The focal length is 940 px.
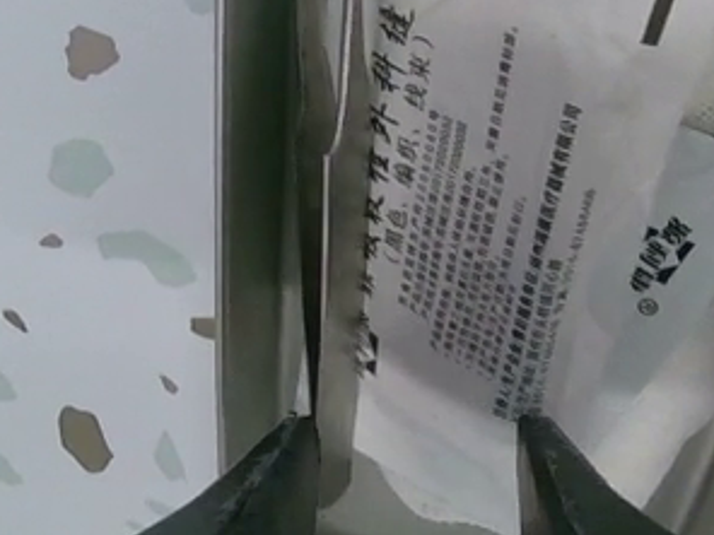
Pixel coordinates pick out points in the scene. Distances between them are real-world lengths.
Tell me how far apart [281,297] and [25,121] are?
0.180 feet

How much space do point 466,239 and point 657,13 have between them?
43 millimetres

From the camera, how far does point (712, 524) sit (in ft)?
0.565

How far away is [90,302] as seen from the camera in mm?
197

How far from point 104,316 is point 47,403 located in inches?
1.35

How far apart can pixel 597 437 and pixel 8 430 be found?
14.2 centimetres

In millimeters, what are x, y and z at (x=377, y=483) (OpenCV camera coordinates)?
(5, 46, 203)

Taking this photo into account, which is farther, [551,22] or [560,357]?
[560,357]

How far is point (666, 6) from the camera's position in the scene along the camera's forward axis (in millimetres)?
112

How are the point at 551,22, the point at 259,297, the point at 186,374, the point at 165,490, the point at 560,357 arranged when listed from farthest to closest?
the point at 165,490 > the point at 186,374 > the point at 259,297 > the point at 560,357 > the point at 551,22

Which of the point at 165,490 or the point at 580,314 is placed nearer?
the point at 580,314

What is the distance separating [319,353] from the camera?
0.156m

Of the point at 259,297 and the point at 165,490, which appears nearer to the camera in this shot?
the point at 259,297

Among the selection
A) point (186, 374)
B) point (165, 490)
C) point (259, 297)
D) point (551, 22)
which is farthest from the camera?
point (165, 490)

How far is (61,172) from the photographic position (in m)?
0.180

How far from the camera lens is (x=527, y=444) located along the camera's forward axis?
128mm

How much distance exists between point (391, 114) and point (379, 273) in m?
0.027

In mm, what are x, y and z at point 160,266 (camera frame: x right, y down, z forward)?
(-37, 0, 186)

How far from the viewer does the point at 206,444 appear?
0.212 m

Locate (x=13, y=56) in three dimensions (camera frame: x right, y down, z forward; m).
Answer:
(-0.058, -0.036, 0.169)

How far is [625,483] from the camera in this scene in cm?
16.6

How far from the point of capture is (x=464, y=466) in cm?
16.4

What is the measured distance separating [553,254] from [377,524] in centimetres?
10.0
